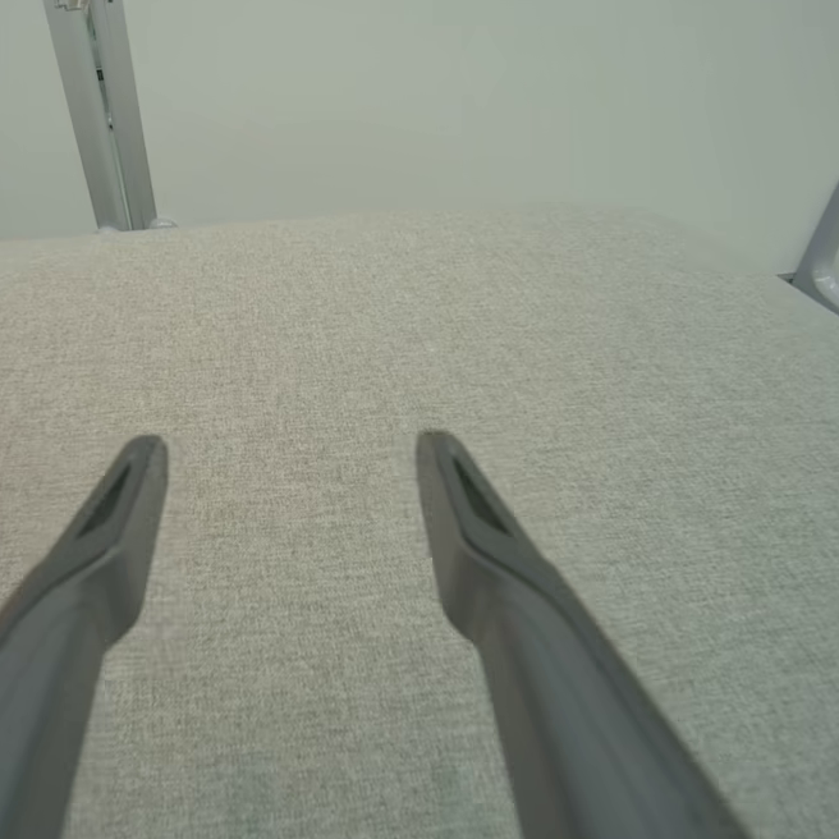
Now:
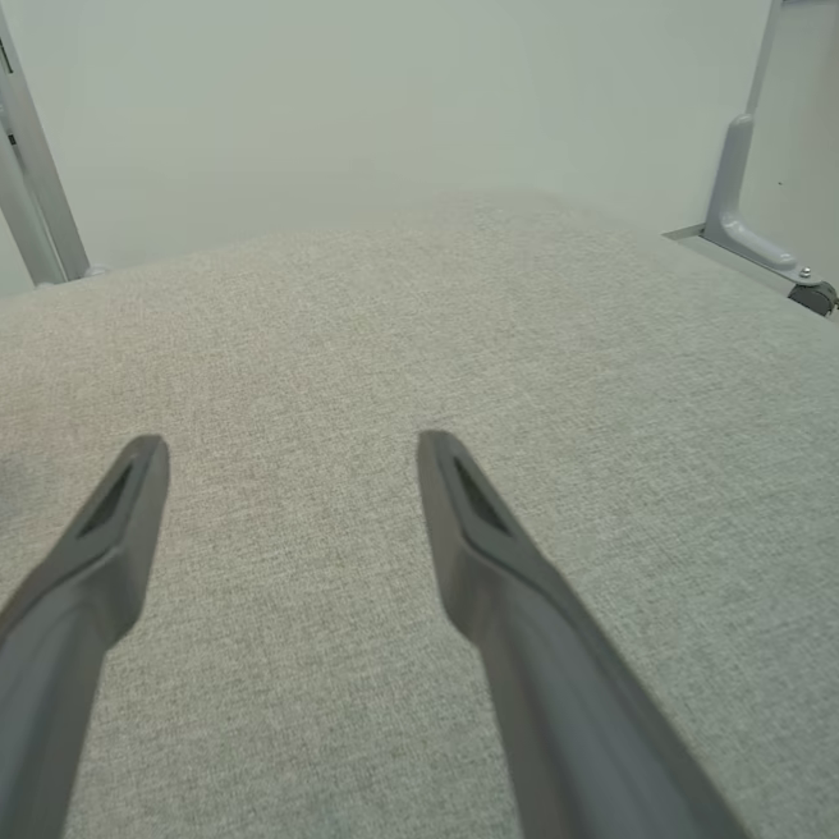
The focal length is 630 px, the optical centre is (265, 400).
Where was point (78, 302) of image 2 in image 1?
[156, 253]
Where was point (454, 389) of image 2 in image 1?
[569, 417]
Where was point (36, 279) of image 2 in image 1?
[100, 222]
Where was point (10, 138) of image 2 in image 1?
[98, 73]
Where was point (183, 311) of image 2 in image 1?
[269, 282]
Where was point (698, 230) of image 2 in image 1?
[788, 279]
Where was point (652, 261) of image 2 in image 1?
[790, 310]
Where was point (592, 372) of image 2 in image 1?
[725, 424]
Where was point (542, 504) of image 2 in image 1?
[668, 567]
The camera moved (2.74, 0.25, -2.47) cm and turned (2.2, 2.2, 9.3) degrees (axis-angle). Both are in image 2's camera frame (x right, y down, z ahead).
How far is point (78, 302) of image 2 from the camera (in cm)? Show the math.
Match in image 1: (156, 253)
Lens distortion: small
Without the rotation = (156, 253) rotated by (-2.2, -2.2, -9.3) degrees = (111, 299)
Shift in x = 111 - 78 = 33 px
Pixels from centre = 111 - 265 = -154 px
Depth = (focal length * move right - pixels from centre * move ahead) / shift = (630 * 2.74 - (-154) * (-2.47)) / 33 = (1726.2 - 380.38) / 33 = 1345.82 / 33 = 40.8 cm
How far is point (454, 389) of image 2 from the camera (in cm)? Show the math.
Match in image 1: (569, 417)
Lens distortion: small
Without the rotation = (569, 417) rotated by (-2.2, -2.2, -9.3) degrees = (541, 394)
Shift in x = 541 - 454 = 87 px
Pixels from centre = 541 - 265 = 276 px
Depth = (focal length * move right - pixels from centre * move ahead) / shift = (630 * 2.74 - 276 * (-2.47)) / 87 = (1726.2 - (-681.72)) / 87 = 2407.92 / 87 = 27.7 cm
